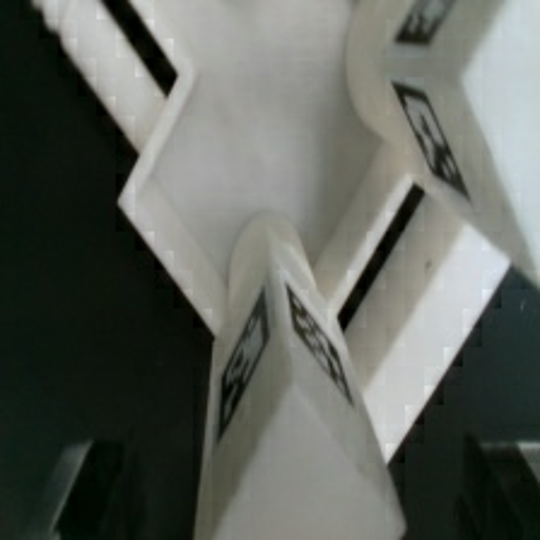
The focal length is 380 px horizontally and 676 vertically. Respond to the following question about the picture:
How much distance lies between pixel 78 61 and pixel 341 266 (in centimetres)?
9.8

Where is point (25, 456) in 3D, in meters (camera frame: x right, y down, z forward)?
(-0.109, 0.047, 0.167)

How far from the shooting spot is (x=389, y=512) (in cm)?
7.5

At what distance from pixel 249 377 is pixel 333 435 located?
0.081ft

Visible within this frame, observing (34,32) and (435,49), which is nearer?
(435,49)

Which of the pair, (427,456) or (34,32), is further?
(427,456)

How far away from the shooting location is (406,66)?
9.4cm

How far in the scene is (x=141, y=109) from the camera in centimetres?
12.9

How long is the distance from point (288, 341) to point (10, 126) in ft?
0.408

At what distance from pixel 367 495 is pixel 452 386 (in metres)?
0.130

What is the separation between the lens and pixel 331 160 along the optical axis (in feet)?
0.512

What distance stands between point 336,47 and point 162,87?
0.067m

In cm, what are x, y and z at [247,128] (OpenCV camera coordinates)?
(-1.1, -3.0, 15.0)

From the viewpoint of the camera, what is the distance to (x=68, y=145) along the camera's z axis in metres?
0.146

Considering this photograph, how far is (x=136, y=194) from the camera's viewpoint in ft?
0.409

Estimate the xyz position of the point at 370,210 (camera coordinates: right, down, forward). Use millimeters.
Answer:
(36, -12, 143)

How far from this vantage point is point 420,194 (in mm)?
167

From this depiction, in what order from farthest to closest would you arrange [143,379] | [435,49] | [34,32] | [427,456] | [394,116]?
[427,456], [143,379], [34,32], [394,116], [435,49]

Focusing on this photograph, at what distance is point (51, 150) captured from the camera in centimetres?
14.5

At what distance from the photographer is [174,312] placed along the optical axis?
0.163 m

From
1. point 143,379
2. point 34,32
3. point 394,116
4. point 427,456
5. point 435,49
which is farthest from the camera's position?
point 427,456

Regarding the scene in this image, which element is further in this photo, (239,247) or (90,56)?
(239,247)

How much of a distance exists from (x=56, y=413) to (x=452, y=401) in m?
0.181
